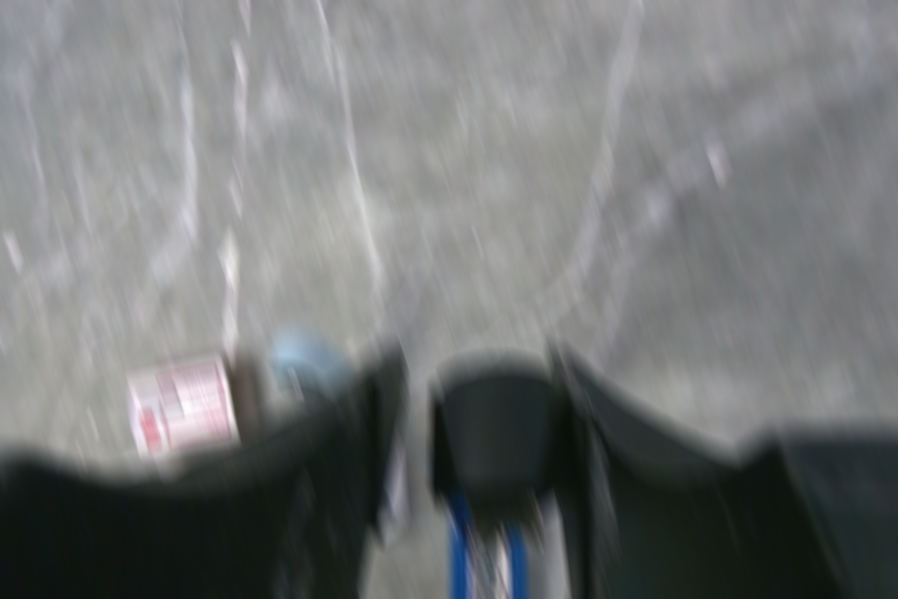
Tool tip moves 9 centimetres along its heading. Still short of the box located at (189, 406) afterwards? Nope.
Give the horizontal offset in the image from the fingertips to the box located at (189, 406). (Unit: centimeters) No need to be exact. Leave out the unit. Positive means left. 16
